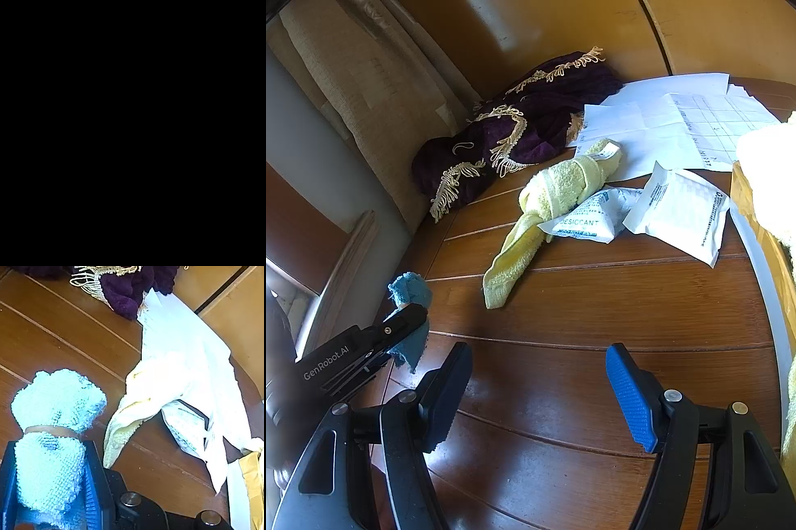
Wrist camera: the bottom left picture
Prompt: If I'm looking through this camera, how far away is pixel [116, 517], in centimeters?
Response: ~7.6 cm

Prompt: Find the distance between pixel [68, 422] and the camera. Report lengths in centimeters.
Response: ~10.6 cm

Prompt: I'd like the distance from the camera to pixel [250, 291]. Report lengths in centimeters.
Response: ~54.3 cm

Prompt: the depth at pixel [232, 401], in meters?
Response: ~0.474 m

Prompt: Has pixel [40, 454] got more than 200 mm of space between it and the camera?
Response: no

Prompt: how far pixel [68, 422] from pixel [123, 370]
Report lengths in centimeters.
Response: ~16.5 cm

